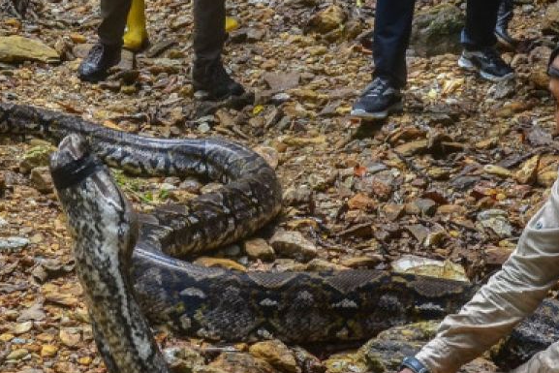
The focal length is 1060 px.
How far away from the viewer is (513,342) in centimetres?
541

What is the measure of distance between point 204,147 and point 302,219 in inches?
50.2

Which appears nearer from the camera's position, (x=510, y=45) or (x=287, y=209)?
(x=287, y=209)

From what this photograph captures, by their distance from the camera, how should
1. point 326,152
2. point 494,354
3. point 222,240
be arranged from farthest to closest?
point 326,152
point 222,240
point 494,354

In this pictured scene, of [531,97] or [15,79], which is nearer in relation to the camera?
[531,97]

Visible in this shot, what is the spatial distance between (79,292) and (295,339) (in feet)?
4.15

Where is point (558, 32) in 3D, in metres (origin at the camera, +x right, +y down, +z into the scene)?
(2.58, -1.43, 9.74)

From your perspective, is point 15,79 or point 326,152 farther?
point 15,79

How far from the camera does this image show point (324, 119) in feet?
29.6

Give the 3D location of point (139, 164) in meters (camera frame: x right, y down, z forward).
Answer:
(-1.09, -0.17, 8.50)

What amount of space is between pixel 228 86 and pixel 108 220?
6.28 metres

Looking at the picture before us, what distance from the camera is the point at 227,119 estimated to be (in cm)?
934

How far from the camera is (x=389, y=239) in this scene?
7056mm

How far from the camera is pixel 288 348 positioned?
576 centimetres

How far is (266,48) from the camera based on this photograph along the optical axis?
1083 cm

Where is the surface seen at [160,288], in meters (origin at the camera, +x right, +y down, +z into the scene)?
(-0.66, 0.57, 6.00)

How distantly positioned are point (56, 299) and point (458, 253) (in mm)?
2476

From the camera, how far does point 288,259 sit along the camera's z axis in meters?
7.03

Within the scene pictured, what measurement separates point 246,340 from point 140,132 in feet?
12.3

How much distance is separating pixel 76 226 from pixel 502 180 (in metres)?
4.72

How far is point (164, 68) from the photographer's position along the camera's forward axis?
10.5 meters

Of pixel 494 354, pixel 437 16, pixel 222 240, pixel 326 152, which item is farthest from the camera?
pixel 437 16

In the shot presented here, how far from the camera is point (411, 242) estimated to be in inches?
274
